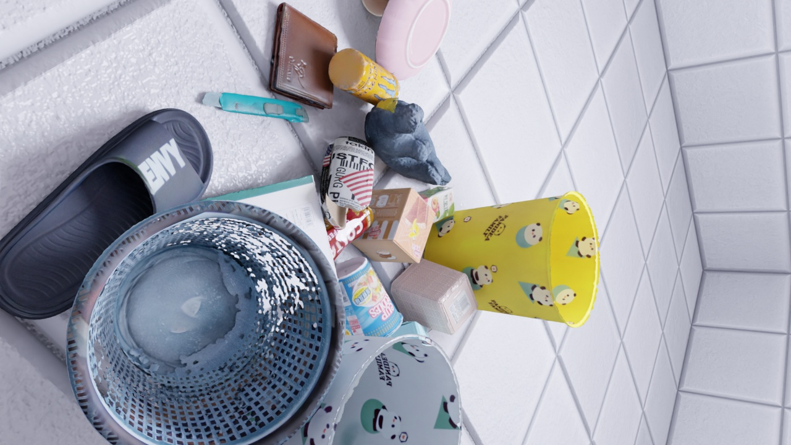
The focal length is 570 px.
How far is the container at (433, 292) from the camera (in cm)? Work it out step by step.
Endpoints: (392, 281), (475, 310)
Physical span ≈ 14.9 cm
Apparent span = √((475 - 392)² + (310 - 281)²) = 88 px
Distance from the camera = focal length · physical span / apparent span = 570 · 14.9 / 88 = 96.5 cm
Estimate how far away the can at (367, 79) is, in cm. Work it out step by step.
Endpoints: (330, 60), (398, 96)
Physical span ≈ 11.4 cm
Apparent span = √((398 - 330)² + (96 - 60)²) = 77 px
Distance from the camera = focal length · physical span / apparent span = 570 · 11.4 / 77 = 84.4 cm
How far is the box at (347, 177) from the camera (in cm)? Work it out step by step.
Endpoints: (350, 136), (341, 228)
Physical span ≈ 13.2 cm
Apparent span = √((350 - 341)² + (228 - 136)²) = 92 px
Distance from the camera = focal length · physical span / apparent span = 570 · 13.2 / 92 = 81.8 cm
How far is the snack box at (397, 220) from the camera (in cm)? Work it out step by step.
Endpoints: (352, 241), (427, 241)
Physical span ≈ 11.7 cm
Apparent span = 427 - 352 = 75 px
Distance from the camera = focal length · physical span / apparent span = 570 · 11.7 / 75 = 88.9 cm
